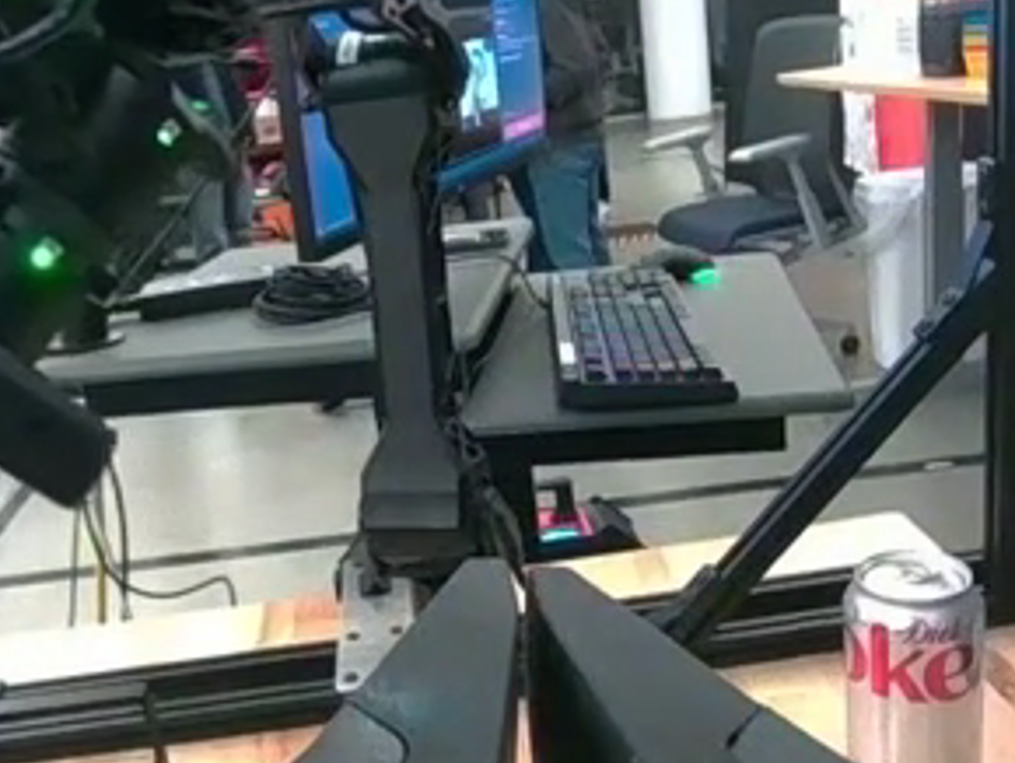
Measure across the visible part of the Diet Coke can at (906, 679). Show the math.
Physical size ≈ 6.2 cm
Opposite edges: (848, 679), (981, 679)
Apparent size = 981 - 848 = 133 px
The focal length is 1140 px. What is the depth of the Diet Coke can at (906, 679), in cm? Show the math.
Distance = focal length * physical size / apparent size = 1140 * 6.2 / 133 = 53.1 cm
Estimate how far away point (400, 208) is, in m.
0.65
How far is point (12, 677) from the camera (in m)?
0.81
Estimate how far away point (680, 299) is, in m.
1.24
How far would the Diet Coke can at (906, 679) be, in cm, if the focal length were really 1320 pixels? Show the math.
Distance = focal length * physical size / apparent size = 1320 * 6.2 / 133 = 61.5 cm
